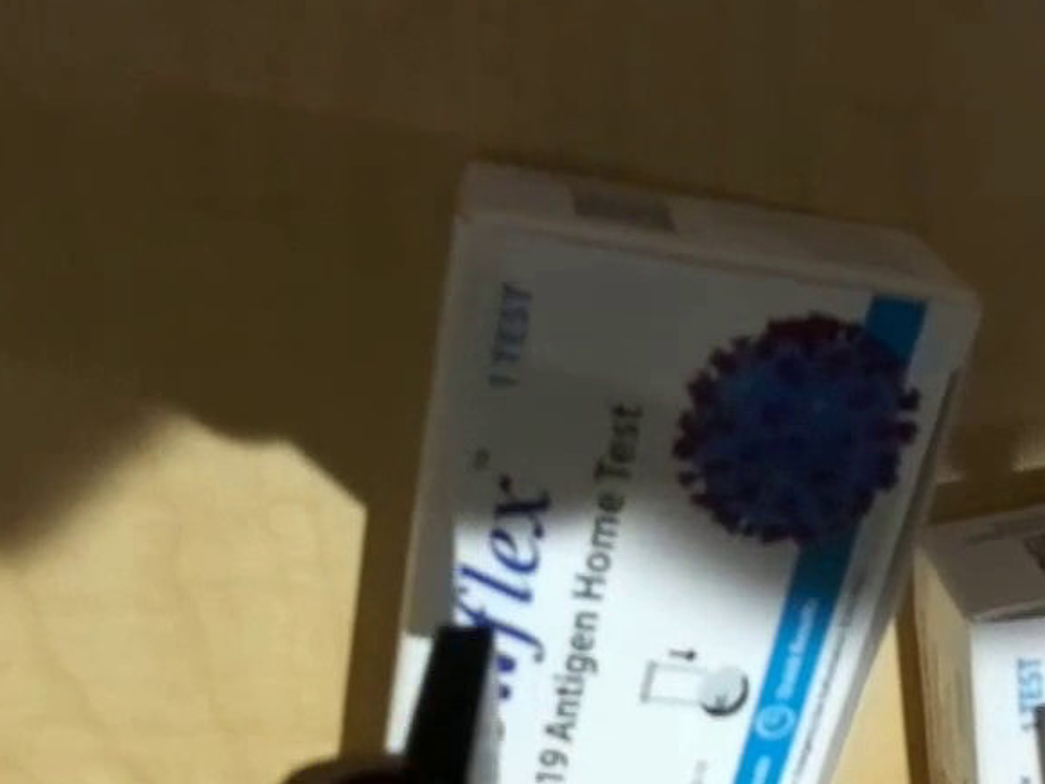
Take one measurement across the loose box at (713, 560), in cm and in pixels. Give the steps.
Real span ~ 6.7 cm
Opposite edges: (421, 467), (886, 616)
Span in pixels = sqrt((886 - 421)**2 + (616 - 467)**2) = 488 px
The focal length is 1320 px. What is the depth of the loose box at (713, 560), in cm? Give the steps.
Distance from the camera = focal length * real span / span in pixels = 1320 * 6.7 / 488 = 18.1 cm
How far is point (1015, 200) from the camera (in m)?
0.187
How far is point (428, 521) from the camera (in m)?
0.172
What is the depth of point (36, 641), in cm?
20.9
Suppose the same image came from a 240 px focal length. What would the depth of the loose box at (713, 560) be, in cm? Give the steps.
Distance from the camera = focal length * real span / span in pixels = 240 * 6.7 / 488 = 3.3 cm
